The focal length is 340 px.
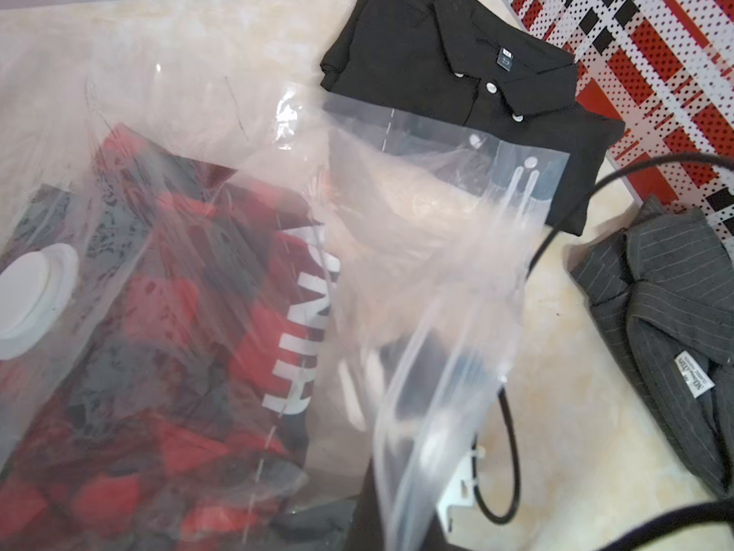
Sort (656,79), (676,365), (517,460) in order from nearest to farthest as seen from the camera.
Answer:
1. (517,460)
2. (676,365)
3. (656,79)

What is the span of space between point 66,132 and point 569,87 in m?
0.47

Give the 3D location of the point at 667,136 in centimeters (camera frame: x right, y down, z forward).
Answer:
(35.6, -15.4, 36.8)

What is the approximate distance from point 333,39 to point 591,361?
378 mm

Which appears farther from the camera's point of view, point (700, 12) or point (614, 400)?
point (700, 12)

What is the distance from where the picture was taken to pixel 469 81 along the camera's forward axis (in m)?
0.33

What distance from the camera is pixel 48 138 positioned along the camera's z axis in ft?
0.85

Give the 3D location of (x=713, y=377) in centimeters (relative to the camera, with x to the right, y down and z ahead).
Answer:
(31.1, 8.6, 28.0)

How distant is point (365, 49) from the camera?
0.30 metres

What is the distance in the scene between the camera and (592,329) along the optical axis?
29.3 centimetres

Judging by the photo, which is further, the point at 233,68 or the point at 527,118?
the point at 527,118

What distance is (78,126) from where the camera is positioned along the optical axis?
0.870 feet

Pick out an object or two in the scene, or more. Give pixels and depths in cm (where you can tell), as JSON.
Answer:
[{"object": "folded shirt", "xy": [199, 335]}, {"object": "vacuum bag", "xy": [199, 101], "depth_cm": 29.0}]

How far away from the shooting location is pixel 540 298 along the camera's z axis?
11.52 inches

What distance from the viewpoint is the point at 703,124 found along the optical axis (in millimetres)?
336

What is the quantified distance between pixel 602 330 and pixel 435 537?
0.30m

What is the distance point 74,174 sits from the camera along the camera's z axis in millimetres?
253

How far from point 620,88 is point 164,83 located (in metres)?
0.50
